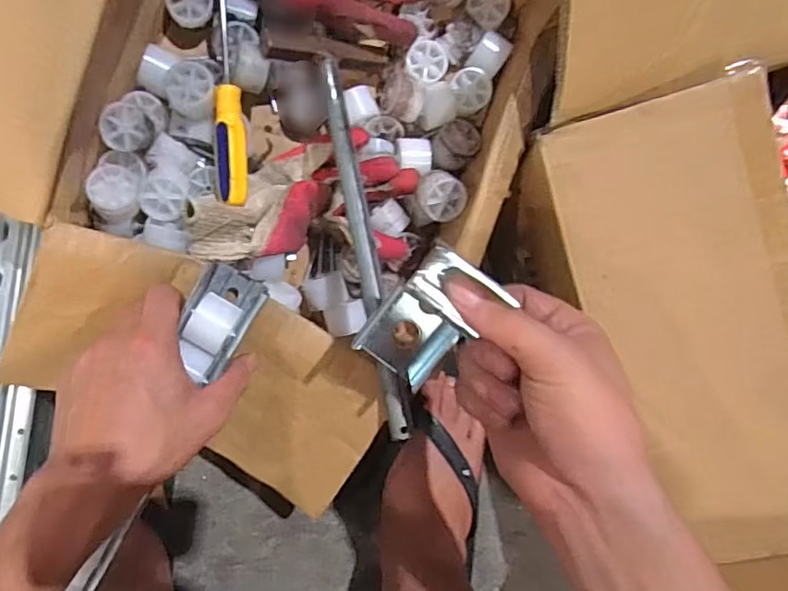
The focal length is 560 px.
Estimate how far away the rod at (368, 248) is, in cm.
40.1
